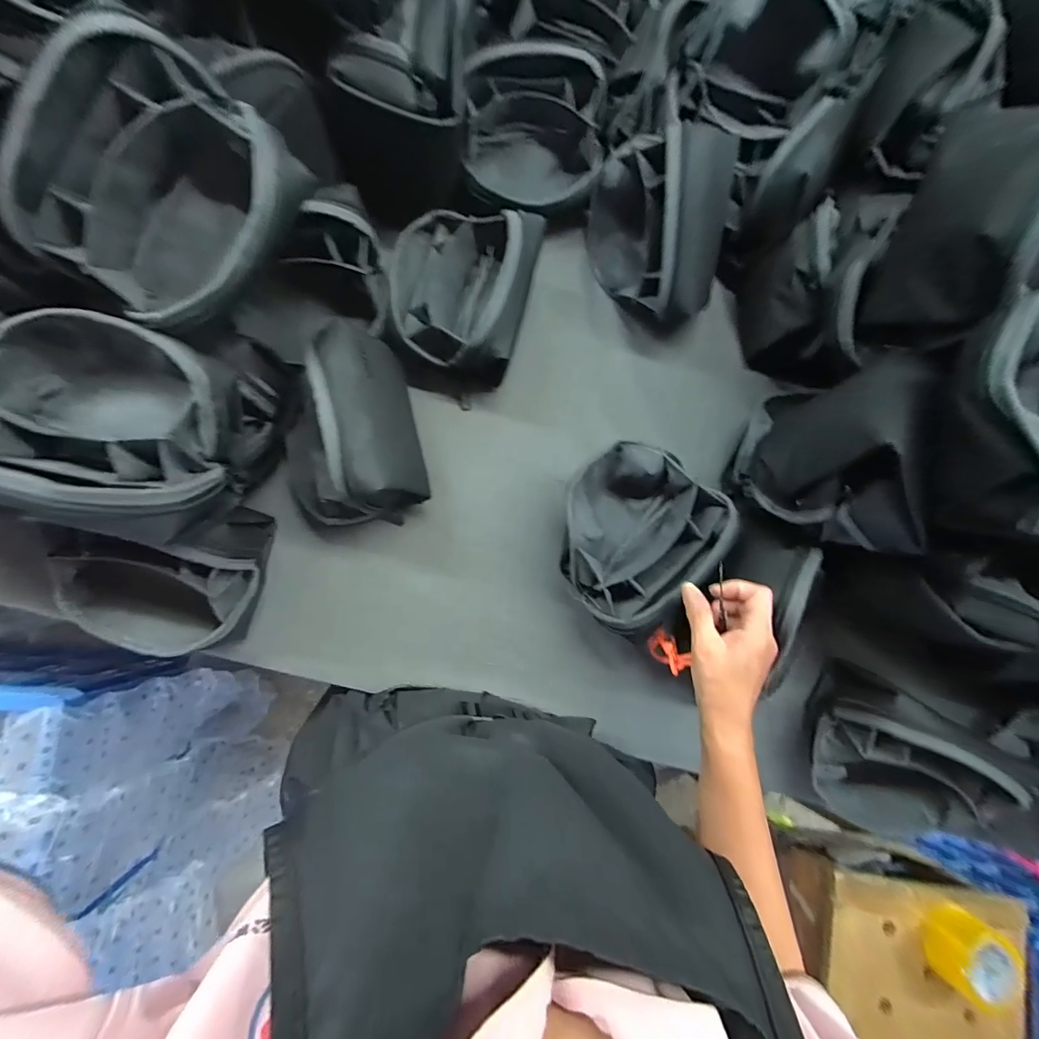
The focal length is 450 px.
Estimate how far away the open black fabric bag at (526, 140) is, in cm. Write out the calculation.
Opposite edges: (545, 40), (546, 218)
True size ≈ 20.1 cm
Size in the image = √((546 - 545)² + (218 - 40)²) = 178 px
Depth = focal length × true size / size in the image = 450 × 20.1 / 178 = 50.8 cm
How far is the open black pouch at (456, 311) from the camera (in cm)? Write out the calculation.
Opposite edges: (460, 214), (460, 392)
True size ≈ 19.0 cm
Size in the image = 392 - 214 = 178 px
Depth = focal length × true size / size in the image = 450 × 19.0 / 178 = 48.0 cm
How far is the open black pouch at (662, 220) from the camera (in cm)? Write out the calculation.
Opposite edges: (675, 76), (619, 305)
True size ≈ 25.6 cm
Size in the image = √((675 - 619)² + (305 - 76)²) = 236 px
Depth = focal length × true size / size in the image = 450 × 25.6 / 236 = 48.8 cm
